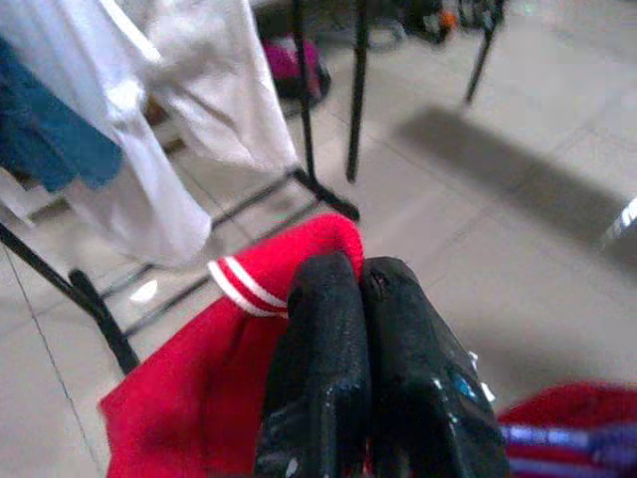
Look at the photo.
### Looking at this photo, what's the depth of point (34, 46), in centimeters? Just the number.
50.4

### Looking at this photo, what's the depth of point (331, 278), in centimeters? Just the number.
7.7

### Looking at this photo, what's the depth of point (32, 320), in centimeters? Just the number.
94.1

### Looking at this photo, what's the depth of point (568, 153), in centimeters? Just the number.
117.8

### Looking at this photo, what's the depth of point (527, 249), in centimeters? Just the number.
100.6

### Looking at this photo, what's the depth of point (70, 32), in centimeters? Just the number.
48.0

